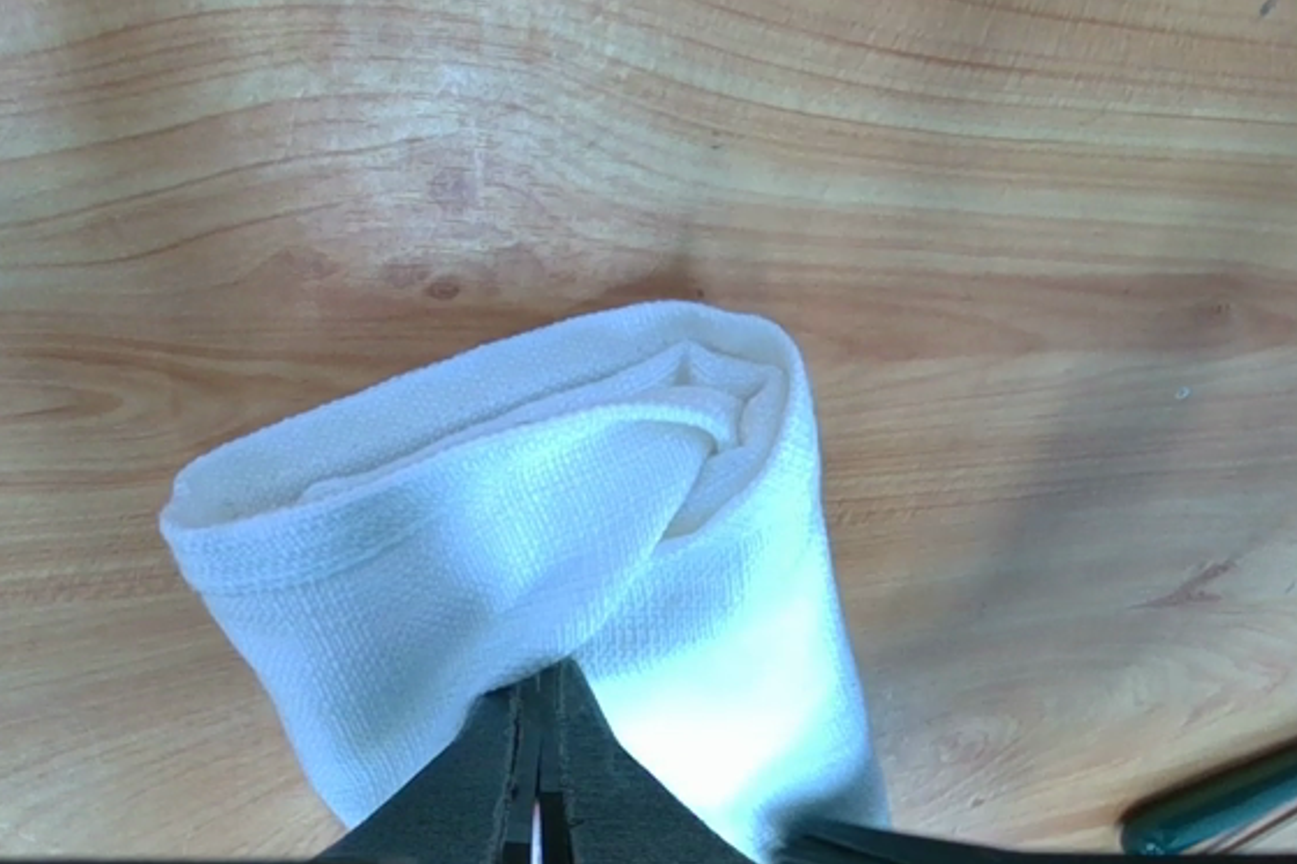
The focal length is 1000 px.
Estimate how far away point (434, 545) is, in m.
0.124
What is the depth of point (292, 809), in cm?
15.9
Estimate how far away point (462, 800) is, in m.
0.091
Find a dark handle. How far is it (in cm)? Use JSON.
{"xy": [1226, 800], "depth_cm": 27.2}
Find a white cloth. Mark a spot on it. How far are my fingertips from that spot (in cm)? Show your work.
Where the fingertips would meet: pixel (538, 679), depth ≈ 14.9 cm
White cloth: pixel (540, 506), depth ≈ 12.7 cm
Forward = object depth - fingertip depth = 12.7 - 14.9 = -2.2 cm
Right of the fingertips ≈ 0.0 cm
Down from the fingertips ≈ -2.5 cm
Total distance = √(forward² + right² + down²) = √((-2.2)² + 0.0² + (-2.5)²) = 3.3 cm
